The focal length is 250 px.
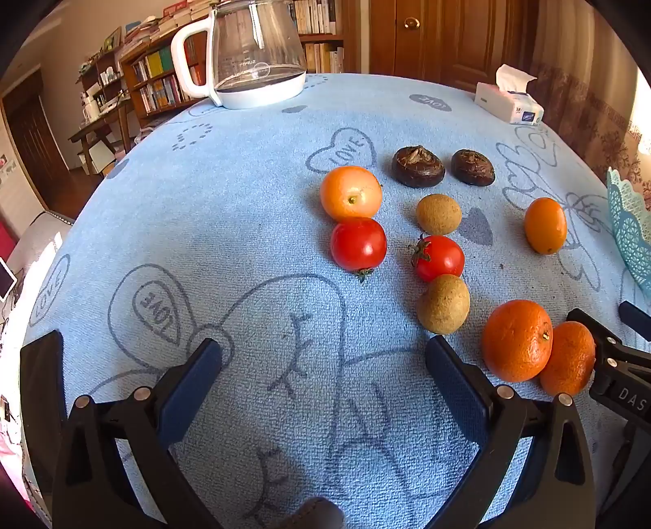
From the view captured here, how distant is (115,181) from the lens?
0.200 meters

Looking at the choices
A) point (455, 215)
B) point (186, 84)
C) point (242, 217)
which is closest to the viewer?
point (455, 215)

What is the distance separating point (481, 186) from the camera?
0.581 ft

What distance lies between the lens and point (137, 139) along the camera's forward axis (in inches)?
55.03

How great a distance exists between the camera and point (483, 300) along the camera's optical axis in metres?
0.118

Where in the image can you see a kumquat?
(545,225)

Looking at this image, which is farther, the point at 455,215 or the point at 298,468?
the point at 455,215

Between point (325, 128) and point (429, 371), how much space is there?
0.234 meters

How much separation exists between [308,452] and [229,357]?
0.056 m

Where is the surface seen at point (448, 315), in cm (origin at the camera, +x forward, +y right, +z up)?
(9.7, 5.4, -2.0)

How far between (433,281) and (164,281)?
0.495 ft

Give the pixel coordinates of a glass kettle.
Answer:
[251, 52]

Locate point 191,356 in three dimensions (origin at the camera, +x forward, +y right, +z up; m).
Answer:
(0.086, -0.053, -0.036)

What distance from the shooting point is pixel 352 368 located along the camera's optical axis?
0.103 metres

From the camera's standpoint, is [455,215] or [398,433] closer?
[398,433]

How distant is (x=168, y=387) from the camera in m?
0.066

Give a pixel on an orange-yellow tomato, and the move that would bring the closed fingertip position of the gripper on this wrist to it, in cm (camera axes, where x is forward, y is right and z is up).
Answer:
[350,193], offset (-0.2, 1.5, 7.4)

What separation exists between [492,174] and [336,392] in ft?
0.662

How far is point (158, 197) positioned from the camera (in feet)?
0.586

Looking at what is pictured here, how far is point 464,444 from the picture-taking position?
7.6 cm
